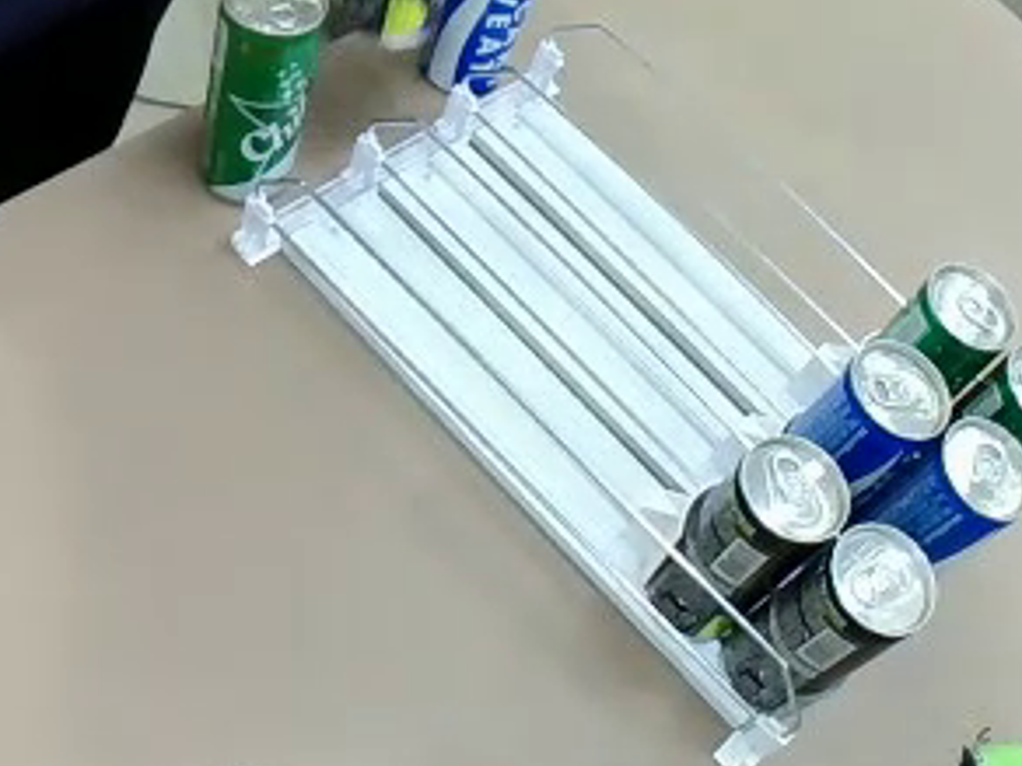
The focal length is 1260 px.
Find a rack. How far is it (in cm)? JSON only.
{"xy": [589, 341], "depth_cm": 69.1}
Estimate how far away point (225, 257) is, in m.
0.65
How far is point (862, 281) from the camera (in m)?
0.78
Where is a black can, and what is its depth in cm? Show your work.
Pixel: (859, 592)
Endpoints: (794, 577), (863, 661)
Size in pixels = sqrt((863 - 794)^2 + (661 - 577)^2) = 109 px
Actual size: about 4.8 cm
Distance = focal length * actual size / size in pixels = 1260 * 4.8 / 109 = 55.5 cm
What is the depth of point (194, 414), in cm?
60.6
